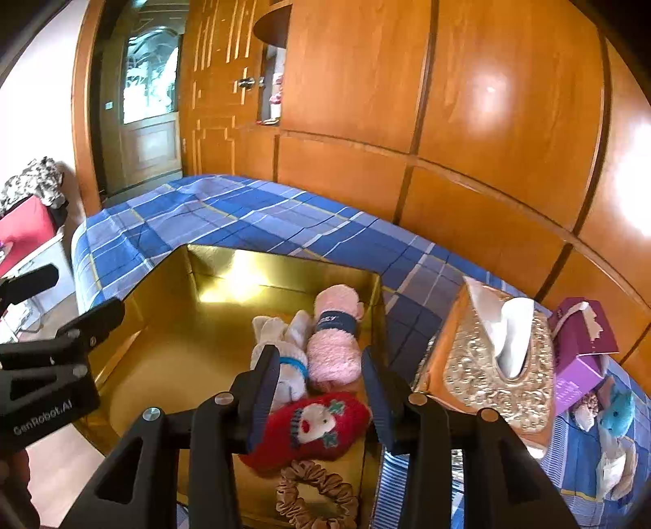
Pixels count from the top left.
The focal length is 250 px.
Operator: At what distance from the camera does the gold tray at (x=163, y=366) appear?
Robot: Roughly 22.2 cm.
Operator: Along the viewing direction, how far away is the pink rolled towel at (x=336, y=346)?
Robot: Roughly 22.2 cm.
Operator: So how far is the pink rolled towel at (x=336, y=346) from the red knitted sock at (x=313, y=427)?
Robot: Roughly 8.0 cm.
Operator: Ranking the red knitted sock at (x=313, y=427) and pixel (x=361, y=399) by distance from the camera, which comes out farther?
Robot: Pixel (x=361, y=399).
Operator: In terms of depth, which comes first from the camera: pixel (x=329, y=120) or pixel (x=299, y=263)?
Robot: Pixel (x=299, y=263).
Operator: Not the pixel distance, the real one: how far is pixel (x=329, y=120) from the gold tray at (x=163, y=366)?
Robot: Roughly 59.2 cm.
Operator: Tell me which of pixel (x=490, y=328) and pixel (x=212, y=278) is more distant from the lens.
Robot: Pixel (x=212, y=278).
